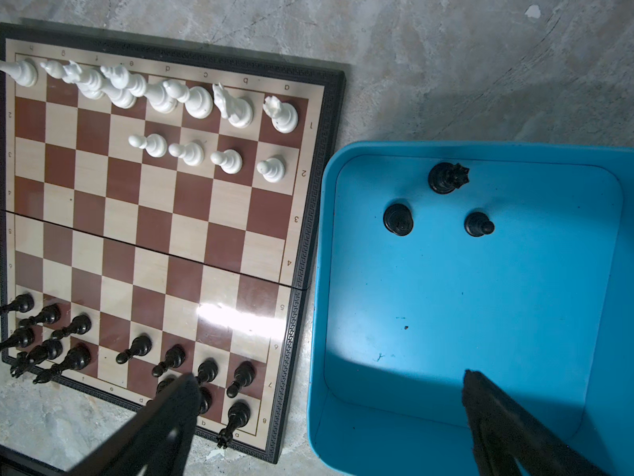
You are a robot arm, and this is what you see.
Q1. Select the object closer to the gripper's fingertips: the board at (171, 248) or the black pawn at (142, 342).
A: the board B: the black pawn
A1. A

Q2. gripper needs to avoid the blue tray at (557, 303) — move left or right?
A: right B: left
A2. B

